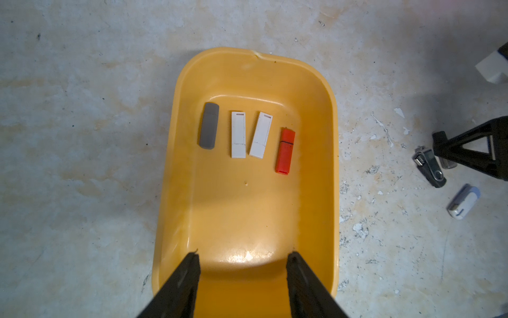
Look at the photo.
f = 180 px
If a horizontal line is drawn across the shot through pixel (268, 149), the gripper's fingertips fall below it.
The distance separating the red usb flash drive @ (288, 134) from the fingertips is 6.8in.
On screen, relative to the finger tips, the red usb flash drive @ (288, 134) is higher.
